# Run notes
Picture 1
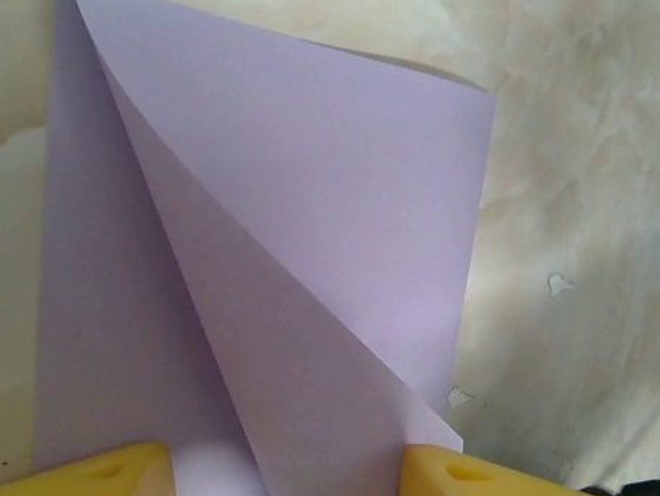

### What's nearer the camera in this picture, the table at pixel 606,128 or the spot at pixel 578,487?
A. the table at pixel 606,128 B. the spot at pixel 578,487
A

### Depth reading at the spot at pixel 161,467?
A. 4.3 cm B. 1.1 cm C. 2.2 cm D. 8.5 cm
D

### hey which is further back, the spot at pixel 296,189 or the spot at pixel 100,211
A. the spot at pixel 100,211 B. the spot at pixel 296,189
B

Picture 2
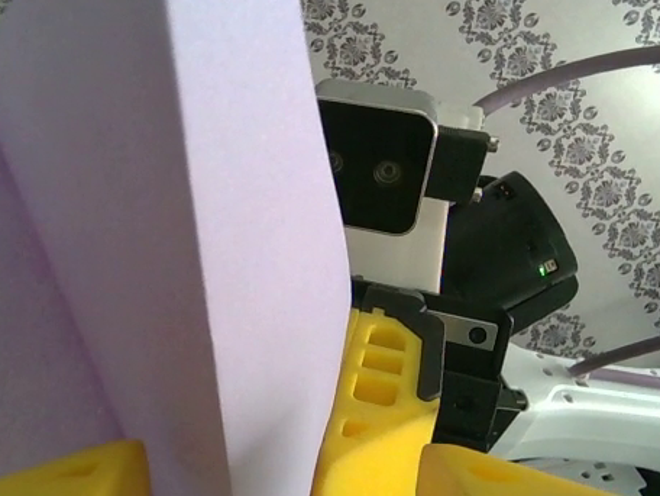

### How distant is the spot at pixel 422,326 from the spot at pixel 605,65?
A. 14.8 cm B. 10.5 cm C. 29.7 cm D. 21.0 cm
A

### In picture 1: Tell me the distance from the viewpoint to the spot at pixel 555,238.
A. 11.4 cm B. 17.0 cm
B

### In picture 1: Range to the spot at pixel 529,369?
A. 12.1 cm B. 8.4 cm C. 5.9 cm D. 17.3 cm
D

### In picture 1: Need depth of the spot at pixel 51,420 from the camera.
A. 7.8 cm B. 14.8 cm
A

